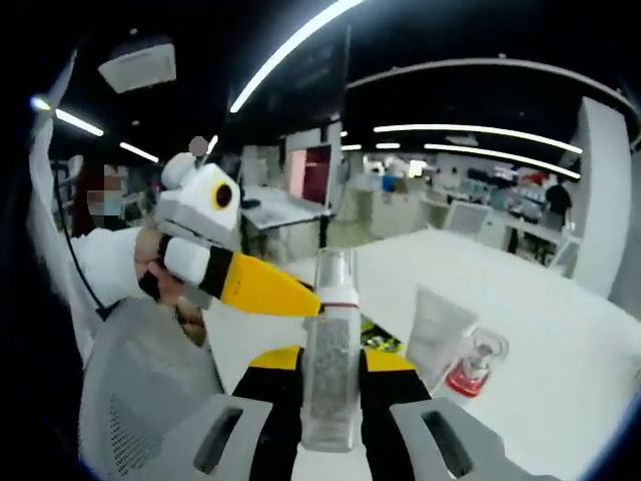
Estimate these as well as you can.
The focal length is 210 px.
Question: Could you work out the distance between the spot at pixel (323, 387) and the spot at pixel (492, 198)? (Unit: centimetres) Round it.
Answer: Approx. 386 centimetres.

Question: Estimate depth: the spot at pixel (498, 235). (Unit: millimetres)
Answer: Approx. 1809 millimetres.

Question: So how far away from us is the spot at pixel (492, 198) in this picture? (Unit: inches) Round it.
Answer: Approx. 108 inches.

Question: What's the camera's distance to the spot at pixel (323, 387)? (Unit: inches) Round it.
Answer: Approx. 3 inches.

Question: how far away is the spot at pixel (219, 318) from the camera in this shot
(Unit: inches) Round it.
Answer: Approx. 15 inches.

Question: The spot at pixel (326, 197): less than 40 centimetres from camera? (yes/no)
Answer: No.

